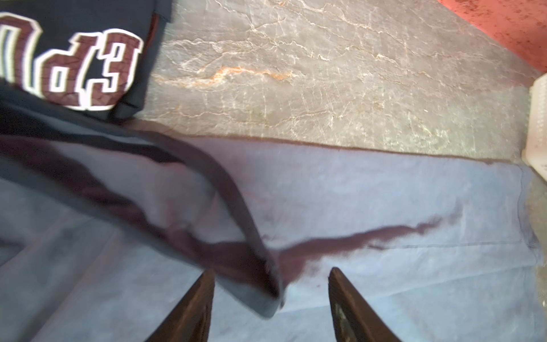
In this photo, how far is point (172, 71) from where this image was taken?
0.172 m

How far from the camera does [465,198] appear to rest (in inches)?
10.62

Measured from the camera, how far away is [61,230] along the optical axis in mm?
128

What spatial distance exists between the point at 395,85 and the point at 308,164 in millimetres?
180

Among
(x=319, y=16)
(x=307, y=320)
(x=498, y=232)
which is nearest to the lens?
(x=307, y=320)

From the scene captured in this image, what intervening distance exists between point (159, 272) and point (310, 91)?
0.214m

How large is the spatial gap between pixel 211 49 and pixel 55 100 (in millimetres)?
124

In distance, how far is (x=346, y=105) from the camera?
0.757 ft

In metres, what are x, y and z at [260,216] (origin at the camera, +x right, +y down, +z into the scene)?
(-0.011, 0.040, 0.176)

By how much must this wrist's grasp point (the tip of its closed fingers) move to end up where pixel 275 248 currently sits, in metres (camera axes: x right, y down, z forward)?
(0.005, 0.016, 0.081)

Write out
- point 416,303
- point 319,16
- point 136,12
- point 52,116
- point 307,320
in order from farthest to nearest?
point 319,16 → point 416,303 → point 307,320 → point 136,12 → point 52,116

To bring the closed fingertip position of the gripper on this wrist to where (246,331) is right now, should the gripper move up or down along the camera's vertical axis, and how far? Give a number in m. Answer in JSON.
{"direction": "down", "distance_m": 0.072}

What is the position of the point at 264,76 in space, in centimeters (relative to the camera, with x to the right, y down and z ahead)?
(-0.8, -9.1, 20.1)

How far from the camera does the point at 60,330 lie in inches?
4.74

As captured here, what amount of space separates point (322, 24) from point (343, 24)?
0.033m

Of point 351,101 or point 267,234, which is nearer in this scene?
point 267,234

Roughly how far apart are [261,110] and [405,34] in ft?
0.889

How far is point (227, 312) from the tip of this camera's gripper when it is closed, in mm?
90

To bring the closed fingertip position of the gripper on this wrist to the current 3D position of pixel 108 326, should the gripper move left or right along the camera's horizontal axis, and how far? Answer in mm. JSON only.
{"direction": "left", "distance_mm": 109}

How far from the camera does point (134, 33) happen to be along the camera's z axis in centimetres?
14.3

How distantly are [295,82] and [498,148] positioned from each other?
376 millimetres

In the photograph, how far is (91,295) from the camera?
0.420ft

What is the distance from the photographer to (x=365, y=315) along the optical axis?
6.5cm

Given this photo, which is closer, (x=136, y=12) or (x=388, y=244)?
(x=136, y=12)

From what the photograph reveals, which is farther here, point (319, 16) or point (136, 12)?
point (319, 16)

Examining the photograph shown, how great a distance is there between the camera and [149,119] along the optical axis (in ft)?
0.522

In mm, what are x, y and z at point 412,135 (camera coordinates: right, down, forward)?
(190, -44, 259)
